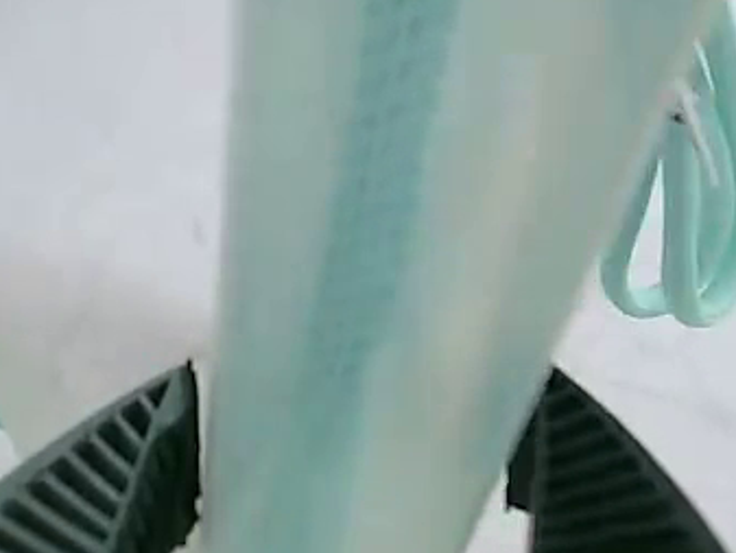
Q: is the point at x=402, y=265 closer than 200 millimetres to the camera
A: Yes
Q: Say the depth of the point at x=582, y=425. (in mm) Number only.
A: 116
Q: Distance between the point at x=110, y=267 and the point at x=132, y=202 please
(in mm) Number only.
A: 26
Q: Estimate the distance that separates the point at x=568, y=499 and the point at x=402, y=265. (in mm) Number only.
A: 30
Q: I'm trying to tell which is farther from the camera, the point at x=501, y=239 or the point at x=110, y=267.
A: point at x=110, y=267
